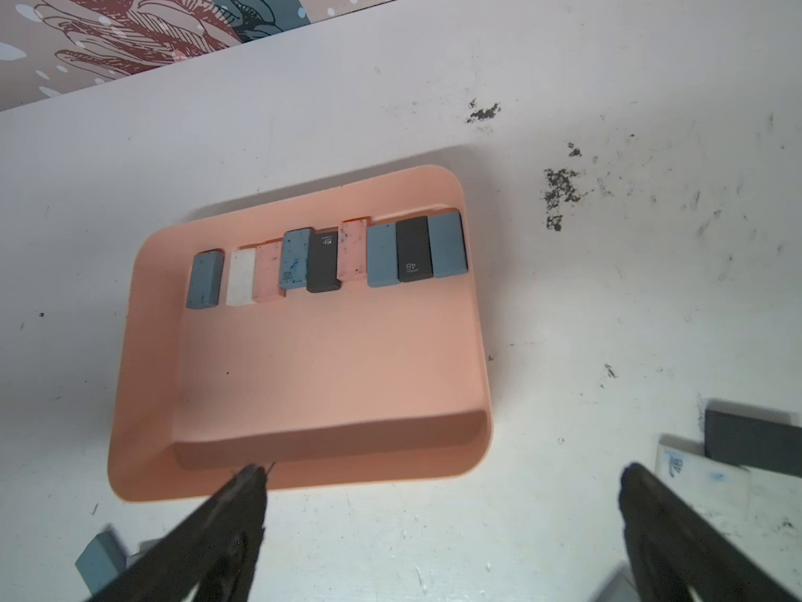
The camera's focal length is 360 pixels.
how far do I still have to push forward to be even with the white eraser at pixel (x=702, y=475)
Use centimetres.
Approx. 7.3cm.
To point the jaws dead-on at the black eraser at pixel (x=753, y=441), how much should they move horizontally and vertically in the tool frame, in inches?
Shift 6.8in to the right and 3.0in down.
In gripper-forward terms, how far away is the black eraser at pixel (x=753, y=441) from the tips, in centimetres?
8.0cm along the approach axis.
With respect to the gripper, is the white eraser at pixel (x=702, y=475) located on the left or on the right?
Right.
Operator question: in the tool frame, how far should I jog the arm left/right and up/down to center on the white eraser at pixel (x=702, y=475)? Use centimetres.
Shift 14.5cm to the right and 9.4cm down.
